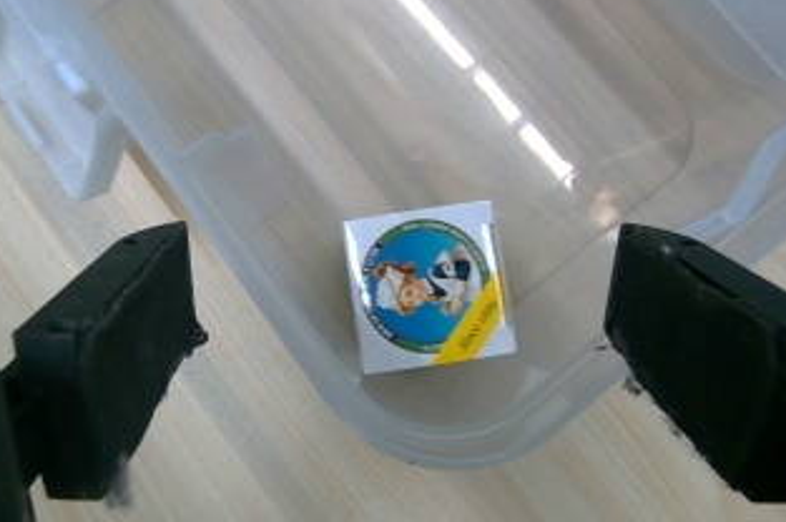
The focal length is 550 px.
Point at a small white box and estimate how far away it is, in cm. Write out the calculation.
Location: (423, 252)
Edge pixels: (416, 212), (439, 361)
Apparent size = sqrt((439 - 416)^2 + (361 - 212)^2) = 151 px
Real size: about 4.3 cm
Depth = focal length * real size / apparent size = 550 * 4.3 / 151 = 15.7 cm
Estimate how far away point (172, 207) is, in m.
0.23
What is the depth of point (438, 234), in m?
0.16
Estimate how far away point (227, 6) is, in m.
0.24
